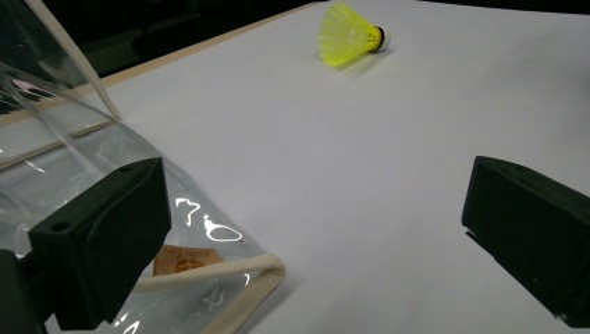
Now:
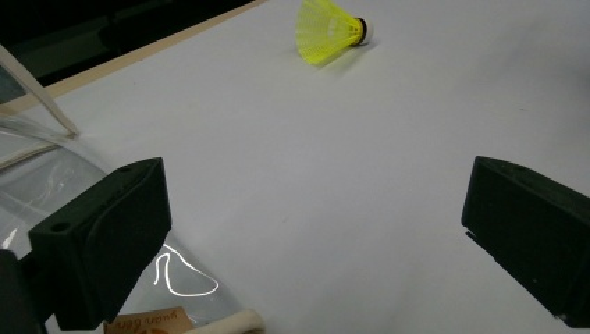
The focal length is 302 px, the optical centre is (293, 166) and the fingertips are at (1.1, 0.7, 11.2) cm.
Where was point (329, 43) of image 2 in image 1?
[349, 48]
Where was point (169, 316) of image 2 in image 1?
[203, 253]
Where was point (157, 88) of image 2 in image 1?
[191, 83]
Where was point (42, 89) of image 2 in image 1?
[99, 77]
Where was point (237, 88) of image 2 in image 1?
[262, 85]
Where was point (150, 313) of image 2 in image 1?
[189, 249]
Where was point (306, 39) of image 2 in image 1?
[328, 45]
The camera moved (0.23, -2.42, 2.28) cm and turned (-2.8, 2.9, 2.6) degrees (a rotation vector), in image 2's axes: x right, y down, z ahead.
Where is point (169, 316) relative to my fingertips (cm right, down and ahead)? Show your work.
In image 1: (203, 253)
Lens distortion: small
Corrected for the turn = (203, 253) rotated by (2.8, -2.9, -2.6) degrees = (191, 243)
Shift in y = 243 − 316 = -73 px
Pixels from centre = 243 − 166 = 77 px
Depth = (focal length × move down − pixels from centre × move ahead) ÷ shift = (302 × (-2.42) − 77 × 2.28) ÷ (-73) = (-730.84 − 175.56) ÷ (-73) = -906.4 ÷ (-73) = 12.4 cm
Right of the camera = (x − centre x) × depth ÷ focal length = (169 − 293) × 12.4 ÷ 302 = -5.1 cm
Down from the camera = (y − centre y) × depth ÷ focal length = (316 − 166) × 12.4 ÷ 302 = 6.2 cm
Offset = (right, down, depth) − fingertips = (-5.1, 6.2, 12.4) − (1.1, 0.7, 11.2) = (-6.2, 5.5, 1.2) cm
Would closing now pinch that exact spot? no
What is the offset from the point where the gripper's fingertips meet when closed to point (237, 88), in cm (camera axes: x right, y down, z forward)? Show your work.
In image 1: (262, 85)
Lens distortion: small
Corrected for the turn = (262, 85) rotated by (2.8, -2.9, -2.6) degrees = (242, 70)
Shift in y = 70 − 88 = -18 px
Pixels from centre = 70 − 166 = -96 px
Depth = (focal length × move down − pixels from centre × move ahead) ÷ shift = (302 × (-2.42) − (-96) × 2.28) ÷ (-18) = (-730.84 − (-218.88)) ÷ (-18) = -511.96 ÷ (-18) = 28.4 cm
Right of the camera = (x − centre x) × depth ÷ focal length = (237 − 293) × 28.4 ÷ 302 = -5.3 cm
Down from the camera = (y − centre y) × depth ÷ focal length = (88 − 166) × 28.4 ÷ 302 = -7.3 cm
Offset = (right, down, depth) − fingertips = (-5.3, -7.3, 28.4) − (1.1, 0.7, 11.2) = (-6.4, -8.0, 17.2) cm
Would closing now pinch that exact spot? no
